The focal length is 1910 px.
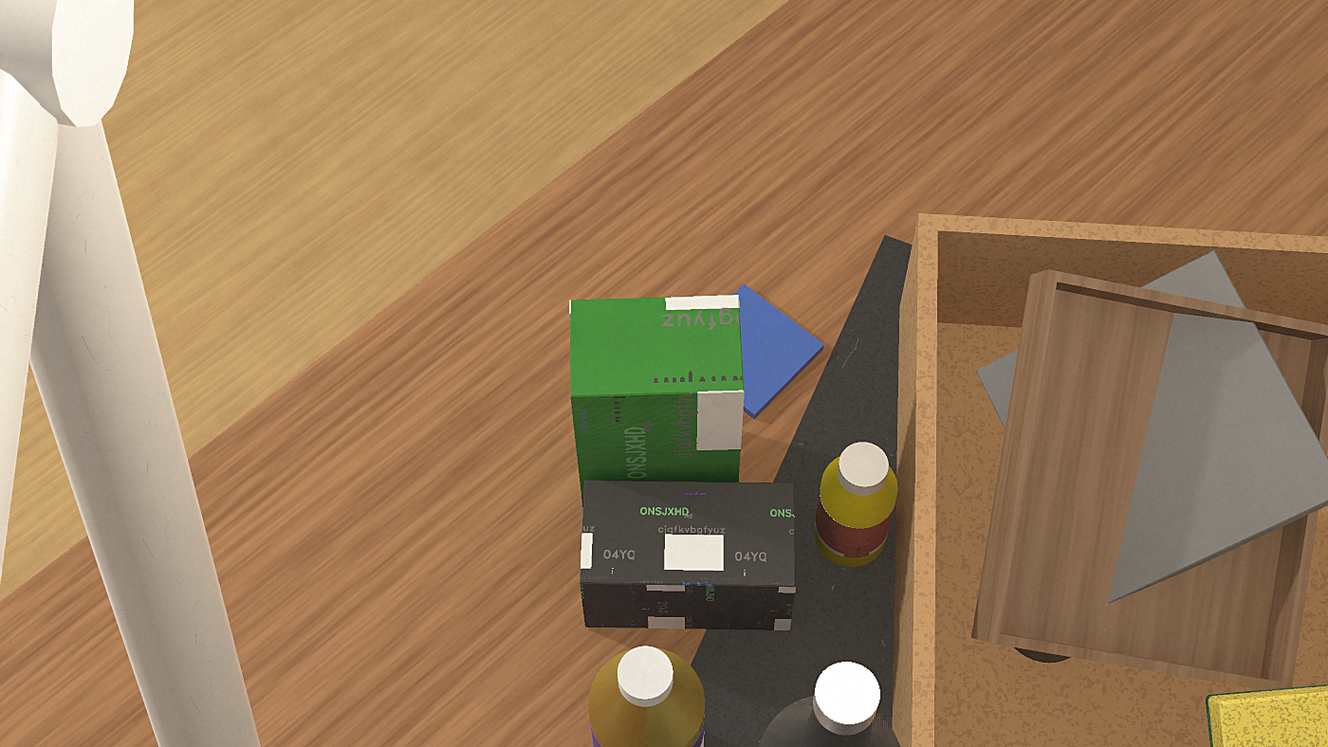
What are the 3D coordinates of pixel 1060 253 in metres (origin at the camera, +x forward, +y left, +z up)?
(1.231, -0.256, 0.077)

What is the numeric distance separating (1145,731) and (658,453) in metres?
0.35

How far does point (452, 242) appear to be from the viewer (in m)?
2.31

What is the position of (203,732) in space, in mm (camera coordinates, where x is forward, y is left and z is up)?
(934, 225, -176)

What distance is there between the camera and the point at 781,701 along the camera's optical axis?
3.921 ft

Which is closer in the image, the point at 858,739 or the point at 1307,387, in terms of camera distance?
the point at 858,739

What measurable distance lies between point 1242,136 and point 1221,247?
219 millimetres

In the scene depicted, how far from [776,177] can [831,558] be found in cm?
30.1

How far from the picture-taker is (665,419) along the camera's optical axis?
112.9 centimetres

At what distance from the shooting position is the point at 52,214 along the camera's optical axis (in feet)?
2.17

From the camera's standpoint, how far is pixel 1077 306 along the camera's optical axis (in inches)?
44.42

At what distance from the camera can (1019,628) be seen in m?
1.11

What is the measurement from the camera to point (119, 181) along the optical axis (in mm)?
2353

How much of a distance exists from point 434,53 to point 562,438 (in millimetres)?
1264

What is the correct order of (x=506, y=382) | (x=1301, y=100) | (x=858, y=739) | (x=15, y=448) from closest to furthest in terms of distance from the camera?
1. (x=15, y=448)
2. (x=858, y=739)
3. (x=506, y=382)
4. (x=1301, y=100)

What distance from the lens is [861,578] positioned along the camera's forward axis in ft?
4.05

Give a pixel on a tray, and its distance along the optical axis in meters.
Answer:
(1089, 490), 1.124 meters

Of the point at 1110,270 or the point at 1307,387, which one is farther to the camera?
the point at 1110,270
